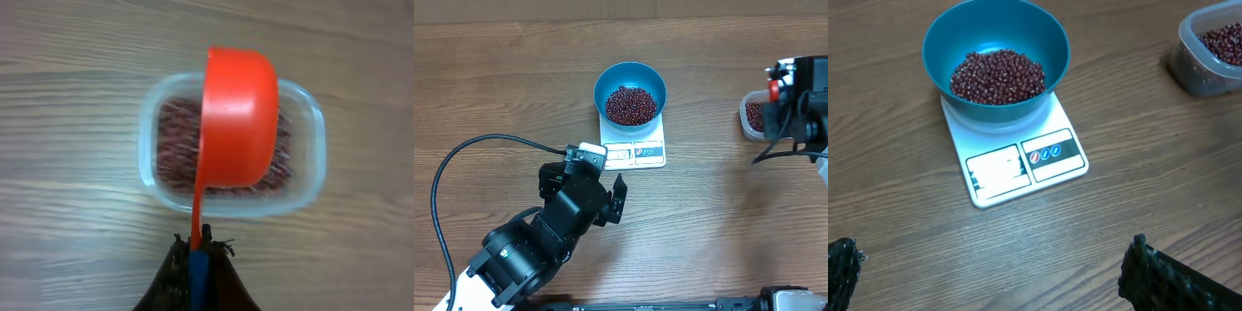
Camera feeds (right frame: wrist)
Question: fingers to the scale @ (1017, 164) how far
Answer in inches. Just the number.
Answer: 10.0

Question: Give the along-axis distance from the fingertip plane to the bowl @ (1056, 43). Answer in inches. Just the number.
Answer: 11.8

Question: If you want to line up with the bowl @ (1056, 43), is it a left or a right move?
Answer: right

